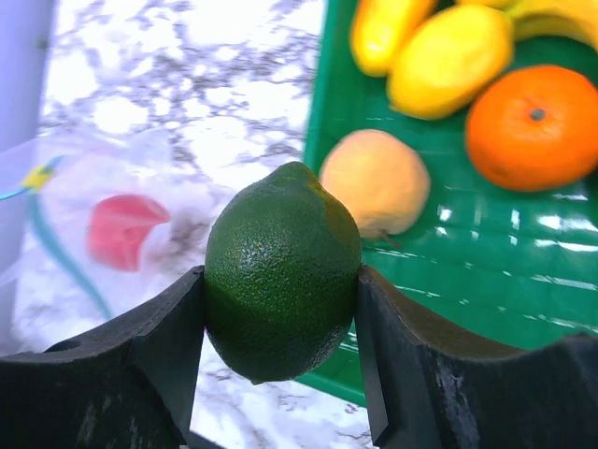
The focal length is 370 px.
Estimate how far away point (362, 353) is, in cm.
11.1
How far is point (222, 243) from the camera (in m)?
0.125
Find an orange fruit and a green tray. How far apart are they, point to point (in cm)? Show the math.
Orange fruit: pixel (533, 125), depth ≈ 19.9 cm
Green tray: pixel (499, 261), depth ≈ 26.3 cm
Gap across the image ≈ 8.2 cm
Depth gap = 26.3 − 19.9 = 6.4 cm
Total distance = √(gap across the image² + depth gap²) = √(8.2² + 6.4²) = 10.4 cm
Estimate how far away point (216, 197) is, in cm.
39.9
